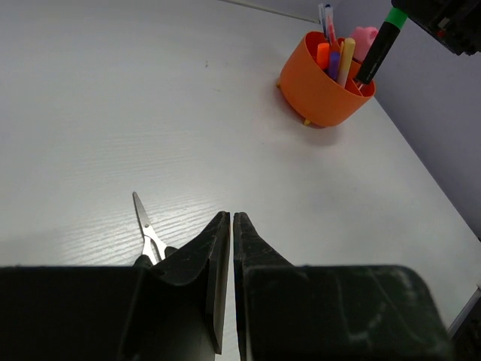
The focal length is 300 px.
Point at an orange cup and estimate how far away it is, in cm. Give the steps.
Pixel: (325, 103)
Edge pixels: (295, 50), (350, 114)
Size in pixels = √((350 − 295)² + (114 − 50)²) = 84 px
Actual size ≈ 13.5 cm
Distance = focal length × actual size / size in pixels = 300 × 13.5 / 84 = 48.2 cm
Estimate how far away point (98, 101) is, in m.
0.33
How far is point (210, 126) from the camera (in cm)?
39.6
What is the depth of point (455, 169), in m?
0.67
